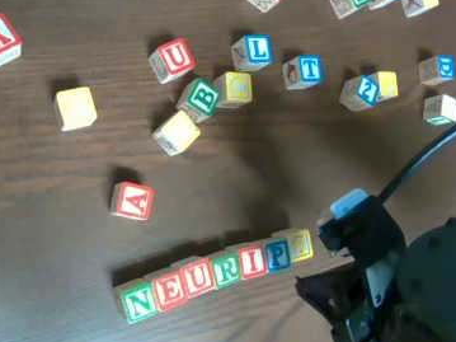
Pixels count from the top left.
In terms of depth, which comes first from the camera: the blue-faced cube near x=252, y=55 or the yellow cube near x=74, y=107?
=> The yellow cube.
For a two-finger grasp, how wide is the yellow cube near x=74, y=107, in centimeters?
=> Approximately 3.2 centimeters.
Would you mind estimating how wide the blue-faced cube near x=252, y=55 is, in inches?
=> Approximately 1.6 inches.
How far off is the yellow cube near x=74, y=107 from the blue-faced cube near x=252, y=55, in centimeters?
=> Approximately 19.7 centimeters.
